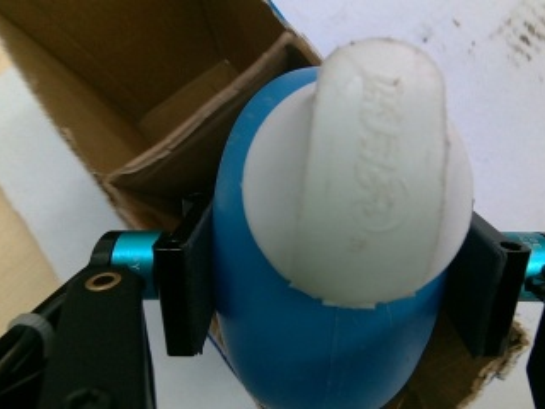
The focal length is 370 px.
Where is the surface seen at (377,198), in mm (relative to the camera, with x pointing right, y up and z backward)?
(17, 1, -60)

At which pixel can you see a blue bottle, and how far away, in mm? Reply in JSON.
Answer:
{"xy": [314, 341], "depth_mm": 78}

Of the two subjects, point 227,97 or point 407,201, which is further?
point 227,97

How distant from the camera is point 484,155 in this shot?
29.6 cm

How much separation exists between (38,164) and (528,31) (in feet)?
1.41

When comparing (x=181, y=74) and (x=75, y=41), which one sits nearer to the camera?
(x=75, y=41)

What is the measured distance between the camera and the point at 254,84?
0.469 feet

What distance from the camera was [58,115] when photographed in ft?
0.48

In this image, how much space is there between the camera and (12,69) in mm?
326

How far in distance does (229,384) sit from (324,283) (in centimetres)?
26.1

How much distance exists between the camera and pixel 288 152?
0.07 m

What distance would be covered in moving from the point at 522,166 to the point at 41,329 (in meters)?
0.34

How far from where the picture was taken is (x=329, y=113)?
0.06 metres

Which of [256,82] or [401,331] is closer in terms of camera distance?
[401,331]

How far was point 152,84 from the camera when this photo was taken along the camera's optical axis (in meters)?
0.27

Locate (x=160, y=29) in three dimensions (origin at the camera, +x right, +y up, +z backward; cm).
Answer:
(-7.0, 11.0, -23.5)

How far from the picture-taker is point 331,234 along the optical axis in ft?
0.21

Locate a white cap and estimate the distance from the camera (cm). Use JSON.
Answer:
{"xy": [365, 179], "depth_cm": 5.9}
